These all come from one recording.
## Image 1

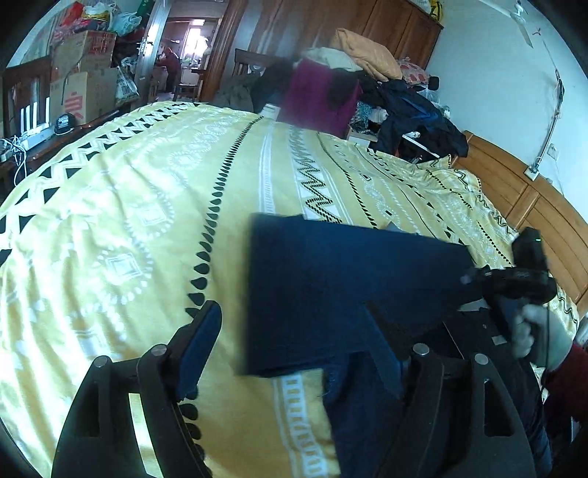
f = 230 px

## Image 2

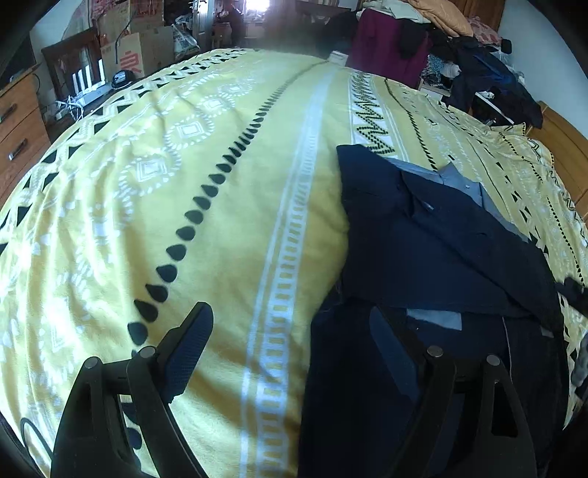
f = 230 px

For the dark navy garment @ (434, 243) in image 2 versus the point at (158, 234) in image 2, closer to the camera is the point at (158, 234) in image 2.
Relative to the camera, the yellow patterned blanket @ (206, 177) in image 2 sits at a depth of 22.6 cm.
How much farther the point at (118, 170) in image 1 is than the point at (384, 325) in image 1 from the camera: 22.2 cm.
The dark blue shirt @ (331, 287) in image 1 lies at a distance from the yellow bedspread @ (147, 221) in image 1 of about 25.5 cm.
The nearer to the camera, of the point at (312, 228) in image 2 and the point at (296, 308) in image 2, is the point at (296, 308) in image 2.
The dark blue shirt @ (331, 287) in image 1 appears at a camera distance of 26.1 cm.
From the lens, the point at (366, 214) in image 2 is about 22.8 cm away.
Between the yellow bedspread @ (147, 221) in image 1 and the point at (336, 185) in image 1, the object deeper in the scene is the point at (336, 185) in image 1.
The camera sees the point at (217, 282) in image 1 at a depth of 23.5 cm.
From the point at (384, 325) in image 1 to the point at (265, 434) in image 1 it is 13.5 cm.
